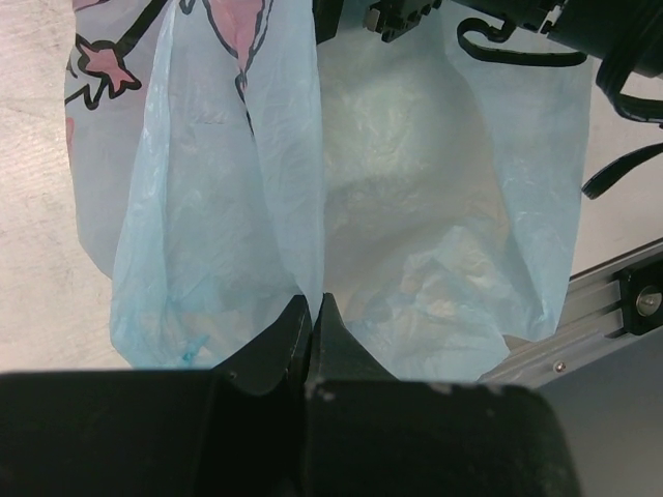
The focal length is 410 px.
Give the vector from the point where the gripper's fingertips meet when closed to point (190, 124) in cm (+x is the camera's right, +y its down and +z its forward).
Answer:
(-6.2, -7.9, 4.4)

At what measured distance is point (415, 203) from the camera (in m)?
0.284

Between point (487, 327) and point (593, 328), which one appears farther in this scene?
point (593, 328)

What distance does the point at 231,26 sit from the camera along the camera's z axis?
7.19 inches

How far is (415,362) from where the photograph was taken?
0.281 meters

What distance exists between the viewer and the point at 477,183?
11.30 inches

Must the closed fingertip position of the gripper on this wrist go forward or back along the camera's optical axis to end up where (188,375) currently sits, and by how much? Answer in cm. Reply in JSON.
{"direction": "back", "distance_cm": 11.5}

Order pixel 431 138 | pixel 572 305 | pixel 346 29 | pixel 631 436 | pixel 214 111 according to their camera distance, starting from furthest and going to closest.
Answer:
pixel 631 436 > pixel 572 305 > pixel 431 138 > pixel 346 29 > pixel 214 111

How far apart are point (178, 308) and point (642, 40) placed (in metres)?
0.215

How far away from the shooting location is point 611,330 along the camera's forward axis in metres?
0.381

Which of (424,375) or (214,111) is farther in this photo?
(424,375)

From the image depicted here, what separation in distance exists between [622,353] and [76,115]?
491 millimetres

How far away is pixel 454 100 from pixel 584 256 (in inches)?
7.64

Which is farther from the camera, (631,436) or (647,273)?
(631,436)

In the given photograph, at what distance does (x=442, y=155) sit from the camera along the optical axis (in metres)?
0.281

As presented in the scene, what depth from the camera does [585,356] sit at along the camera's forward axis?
0.379 meters

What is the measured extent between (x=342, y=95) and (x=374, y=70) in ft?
0.088

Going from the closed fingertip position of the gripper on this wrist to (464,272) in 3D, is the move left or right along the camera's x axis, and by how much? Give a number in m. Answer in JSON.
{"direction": "right", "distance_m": 0.100}

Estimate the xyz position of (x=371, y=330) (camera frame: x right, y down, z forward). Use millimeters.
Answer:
(29, 53, 279)

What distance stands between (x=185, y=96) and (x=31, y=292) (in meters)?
0.164

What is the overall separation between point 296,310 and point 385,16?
0.139 metres

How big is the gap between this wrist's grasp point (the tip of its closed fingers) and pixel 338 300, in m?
0.138

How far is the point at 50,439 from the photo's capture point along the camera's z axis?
3.0 centimetres

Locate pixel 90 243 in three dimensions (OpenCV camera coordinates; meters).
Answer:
(-0.149, -0.006, 0.253)

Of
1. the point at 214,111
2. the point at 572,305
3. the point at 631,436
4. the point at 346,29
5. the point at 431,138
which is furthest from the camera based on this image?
the point at 631,436

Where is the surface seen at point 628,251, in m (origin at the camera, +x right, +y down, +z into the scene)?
(0.272, -0.002, 0.366)

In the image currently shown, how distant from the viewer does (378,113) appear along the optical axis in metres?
0.269
